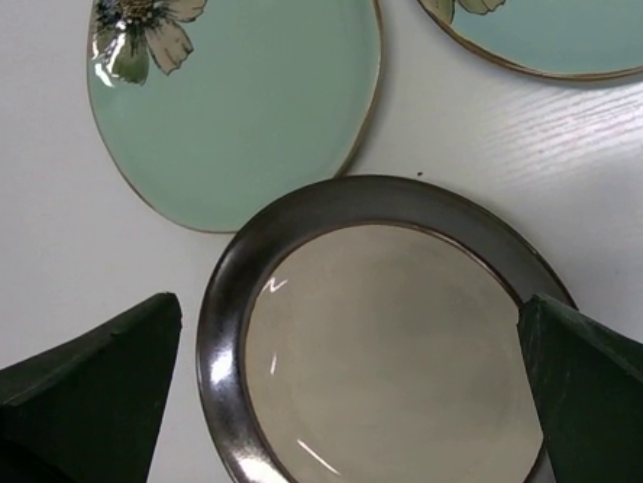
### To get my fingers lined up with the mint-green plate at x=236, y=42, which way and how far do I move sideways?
6.6 centimeters left, approximately.

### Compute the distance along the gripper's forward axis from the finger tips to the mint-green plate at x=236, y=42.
It's 21.7 centimeters.

